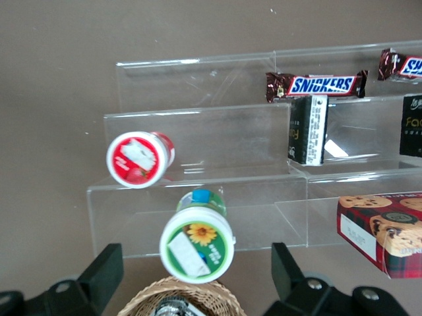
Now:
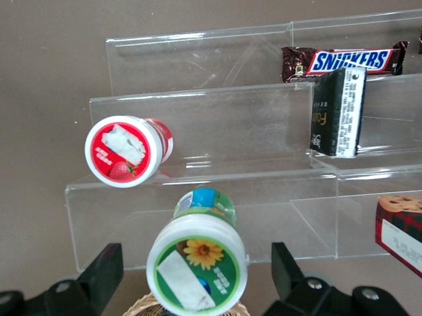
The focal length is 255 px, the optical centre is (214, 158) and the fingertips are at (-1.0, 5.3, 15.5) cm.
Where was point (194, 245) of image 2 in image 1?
[195, 228]
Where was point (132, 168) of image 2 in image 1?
[144, 173]
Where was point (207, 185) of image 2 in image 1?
[203, 187]
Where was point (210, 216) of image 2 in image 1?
[206, 208]
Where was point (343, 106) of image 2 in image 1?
[311, 125]
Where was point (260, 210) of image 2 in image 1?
[246, 207]
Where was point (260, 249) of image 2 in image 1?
[246, 240]
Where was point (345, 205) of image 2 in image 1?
[315, 203]
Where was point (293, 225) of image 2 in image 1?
[272, 219]
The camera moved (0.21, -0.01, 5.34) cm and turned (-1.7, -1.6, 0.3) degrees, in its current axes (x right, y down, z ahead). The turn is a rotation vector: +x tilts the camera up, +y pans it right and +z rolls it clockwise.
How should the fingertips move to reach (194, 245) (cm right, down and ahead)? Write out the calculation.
Same point in image 1: (195, 228)
Lens distortion: small
Corrected for the turn = (195, 228) rotated by (1.7, 1.6, -0.3) degrees = (203, 220)
Shift in y = 220 - 245 = -25 px
Pixels from centre = 220 - 158 = 62 px
Depth = (focal length * move down - pixels from centre * move ahead) / shift = (255 * (-0.01) - 62 * 5.34) / (-25) = (-2.55 - 331.08) / (-25) = -333.63 / (-25) = 13.3 cm
Right of the camera = (x - centre x) * depth / focal length = (194 - 214) * 13.3 / 255 = -1.0 cm
Down from the camera = (y - centre y) * depth / focal length = (245 - 158) * 13.3 / 255 = 4.5 cm
Offset = (right, down, depth) - fingertips = (-1.0, 4.5, 13.3) - (-1.0, 5.3, 15.5) = (0.0, -0.8, -2.2) cm
Would the fingertips close on that exact spot? yes
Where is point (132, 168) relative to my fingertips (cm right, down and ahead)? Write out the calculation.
Same point in image 1: (144, 173)
Lens distortion: small
Corrected for the turn = (144, 173) rotated by (1.7, 1.6, -0.3) degrees = (152, 166)
Shift in x = 152 - 132 = 20 px
Pixels from centre = 152 - 214 = -62 px
Depth = (focal length * move right - pixels from centre * move ahead) / shift = (255 * 0.21 - (-62) * 5.34) / 20 = (53.55 - (-331.08)) / 20 = 384.63 / 20 = 19.2 cm
Right of the camera = (x - centre x) * depth / focal length = (132 - 214) * 19.2 / 255 = -6.2 cm
Down from the camera = (y - centre y) * depth / focal length = (168 - 158) * 19.2 / 255 = 0.8 cm
Offset = (right, down, depth) - fingertips = (-6.2, 0.8, 19.2) - (-1.0, 5.3, 15.5) = (-5.2, -4.5, 3.7) cm
Would the fingertips close on that exact spot? no
